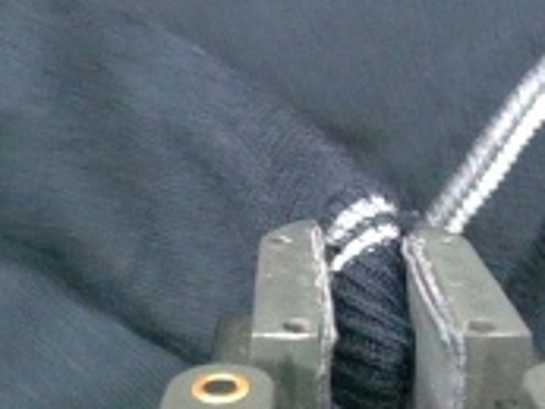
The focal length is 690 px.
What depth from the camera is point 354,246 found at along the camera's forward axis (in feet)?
0.345

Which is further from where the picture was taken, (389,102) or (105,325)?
(389,102)

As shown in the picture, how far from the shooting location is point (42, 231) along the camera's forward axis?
13.2cm

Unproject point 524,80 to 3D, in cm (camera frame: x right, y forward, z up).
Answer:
(4.9, 13.2, 2.4)

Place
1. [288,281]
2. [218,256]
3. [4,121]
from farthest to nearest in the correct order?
[4,121], [218,256], [288,281]

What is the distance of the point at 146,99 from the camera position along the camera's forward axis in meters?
0.142

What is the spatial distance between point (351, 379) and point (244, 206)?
3.8 cm

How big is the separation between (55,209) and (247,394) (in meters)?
0.078

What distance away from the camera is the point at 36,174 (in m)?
0.135

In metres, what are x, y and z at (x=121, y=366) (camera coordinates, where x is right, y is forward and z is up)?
(-0.025, 0.114, -0.027)

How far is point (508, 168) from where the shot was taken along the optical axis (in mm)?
116

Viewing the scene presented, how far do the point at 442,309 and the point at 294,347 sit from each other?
0.062ft

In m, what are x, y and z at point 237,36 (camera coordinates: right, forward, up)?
(-0.009, 0.180, 0.043)

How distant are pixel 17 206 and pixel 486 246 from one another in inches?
3.47

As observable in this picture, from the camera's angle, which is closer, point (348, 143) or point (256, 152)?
point (256, 152)

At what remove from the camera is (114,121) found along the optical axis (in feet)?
0.457

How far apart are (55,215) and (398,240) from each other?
2.58 inches

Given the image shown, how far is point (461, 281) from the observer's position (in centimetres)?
8.5

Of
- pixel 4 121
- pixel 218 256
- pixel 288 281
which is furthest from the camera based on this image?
pixel 4 121

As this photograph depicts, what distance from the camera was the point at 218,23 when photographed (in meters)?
0.184

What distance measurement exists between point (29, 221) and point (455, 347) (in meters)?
0.090

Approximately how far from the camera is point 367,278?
100 mm

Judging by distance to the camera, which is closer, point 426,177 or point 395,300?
point 395,300
